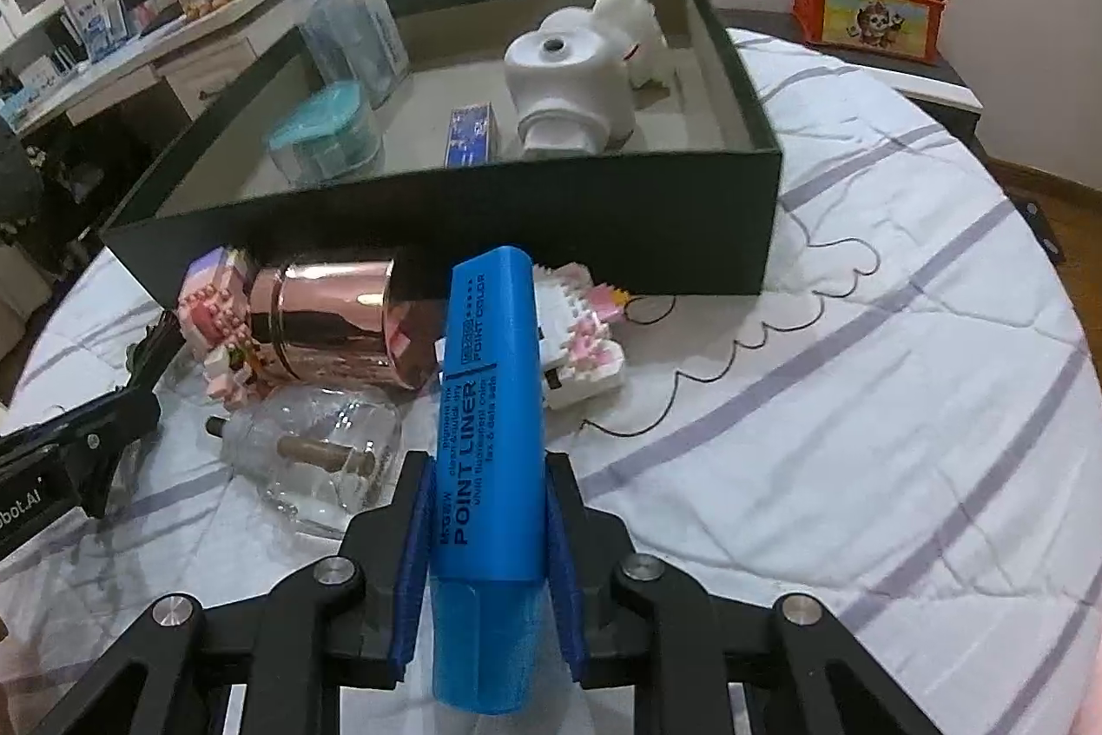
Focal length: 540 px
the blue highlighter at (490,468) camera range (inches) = 4.0
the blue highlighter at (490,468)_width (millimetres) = 22
